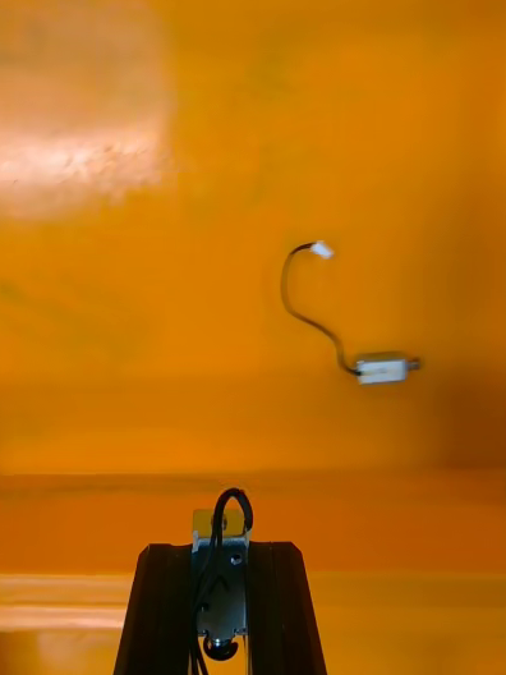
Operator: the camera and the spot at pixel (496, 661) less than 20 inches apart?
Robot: Yes
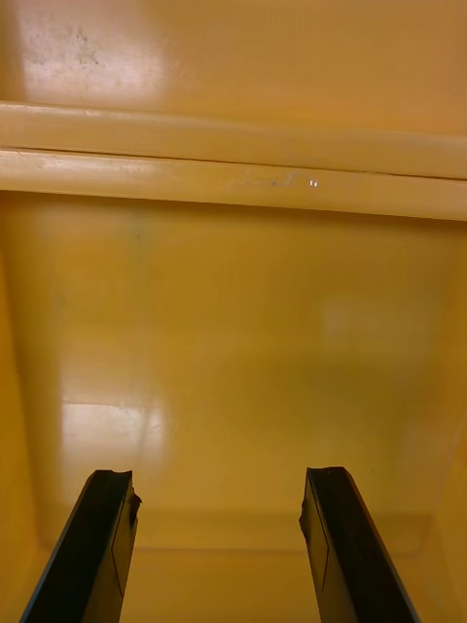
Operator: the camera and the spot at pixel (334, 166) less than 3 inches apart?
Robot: No
